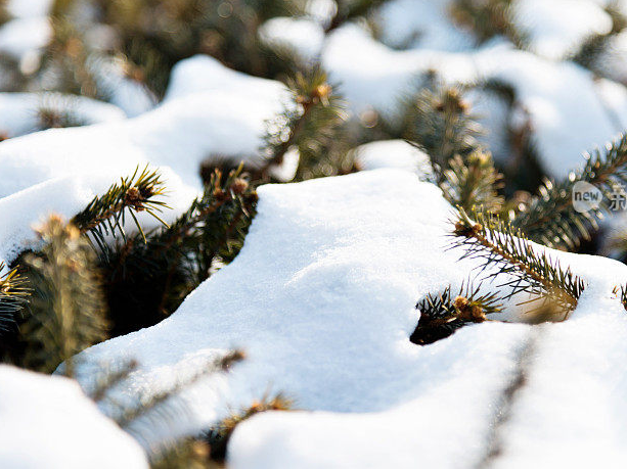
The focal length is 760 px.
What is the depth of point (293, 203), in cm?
63.5
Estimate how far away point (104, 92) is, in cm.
87.7
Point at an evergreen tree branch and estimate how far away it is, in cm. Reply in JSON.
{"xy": [596, 173], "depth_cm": 65.1}
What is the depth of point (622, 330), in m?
0.53
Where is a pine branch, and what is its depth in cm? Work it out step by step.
Location: (178, 253)
Opposite edges: (113, 313), (252, 186)
Size in pixels = √((252 - 113)² + (313 - 186)²) = 188 px
Physical size ≈ 15.6 cm
Depth = focal length × physical size / size in pixels = 760 × 15.6 / 188 = 63.1 cm
